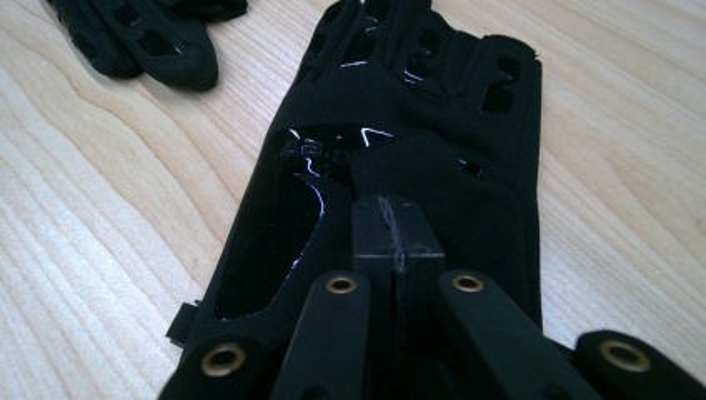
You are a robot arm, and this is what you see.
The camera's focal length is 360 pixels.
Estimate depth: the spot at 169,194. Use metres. 0.13 m.
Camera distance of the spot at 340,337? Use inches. 2 in.
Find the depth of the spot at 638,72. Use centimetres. 16 cm.
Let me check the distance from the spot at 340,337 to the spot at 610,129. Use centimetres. 15 cm.
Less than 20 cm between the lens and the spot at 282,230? Yes.
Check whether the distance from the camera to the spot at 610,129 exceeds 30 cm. No.
